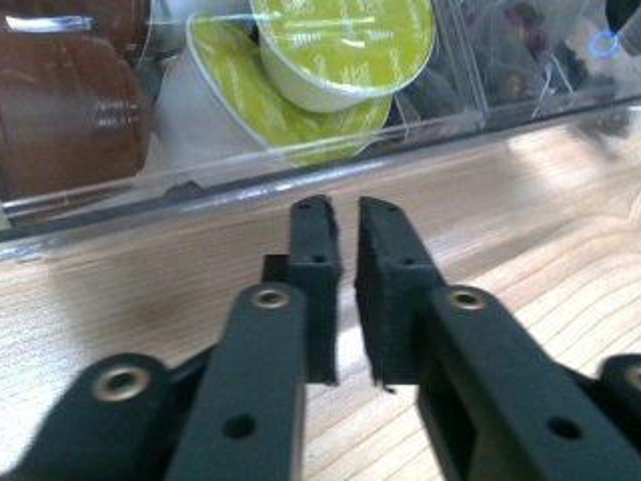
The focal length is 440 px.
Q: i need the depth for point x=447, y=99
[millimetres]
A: 165 millimetres.
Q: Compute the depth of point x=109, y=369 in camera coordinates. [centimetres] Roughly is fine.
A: 6 centimetres.
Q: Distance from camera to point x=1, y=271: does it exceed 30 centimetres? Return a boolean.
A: False
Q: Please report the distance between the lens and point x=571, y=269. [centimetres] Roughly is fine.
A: 22 centimetres.
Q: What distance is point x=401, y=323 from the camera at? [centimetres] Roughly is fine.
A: 8 centimetres.
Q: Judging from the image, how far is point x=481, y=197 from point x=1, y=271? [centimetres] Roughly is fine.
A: 22 centimetres.
